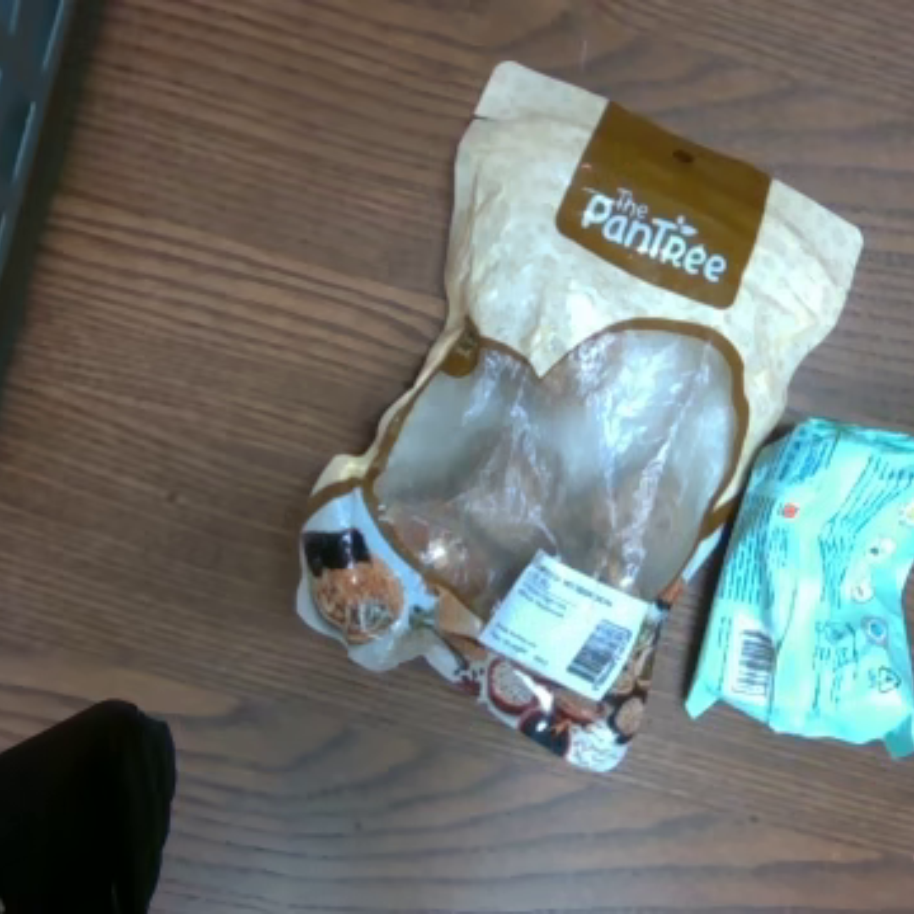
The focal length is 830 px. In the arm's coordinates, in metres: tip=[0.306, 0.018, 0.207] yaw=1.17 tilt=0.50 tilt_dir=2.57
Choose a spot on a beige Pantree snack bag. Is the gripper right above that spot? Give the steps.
Beige Pantree snack bag: pixel (509, 534)
Spot straight below the gripper: (498, 580)
Offset right in the image: about 0.003 m
Offset up in the image: about 0.015 m
Image right, in the arm's axes = (cos(yaw), sin(yaw)) = (cos(1.17), sin(1.17)) = (0.390, 0.921)
Image up, in the arm's axes = (-sin(yaw), cos(yaw)) = (-0.921, 0.390)
Move = offset right * image right + offset up * image up = 0.003 * (0.390, 0.921) + 0.015 * (-0.921, 0.390) = (-0.013, 0.009) m
New position = tip + move = (0.306, 0.018) + (-0.013, 0.009) = (0.293, 0.027) m
Distance to move = sqrt((-0.013)^2 + 0.009^2) = 0.016 m
Lined up (within 0.02 m)? 0.016 < 0.02, so yes
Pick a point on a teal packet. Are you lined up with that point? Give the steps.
Teal packet: pixel (859, 491)
Spot straight below the gripper: (498, 580)
Offset right in the image: about 0.125 m
Offset up in the image: about 0.031 m
Image right, in the arm's axes = (cos(yaw), sin(yaw)) = (cos(1.17), sin(1.17)) = (0.390, 0.921)
Image up, in the arm's axes = (-sin(yaw), cos(yaw)) = (-0.921, 0.390)
Move = offset right * image right + offset up * image up = 0.125 * (0.390, 0.921) + 0.031 * (-0.921, 0.390) = (0.020, 0.127) m
New position = tip + move = (0.306, 0.018) + (0.020, 0.127) = (0.326, 0.145) m
Distance to move = sqrt(0.020^2 + 0.127^2) = 0.129 m
Lined up (within 0.02 m)? 0.129 >= 0.02, so no
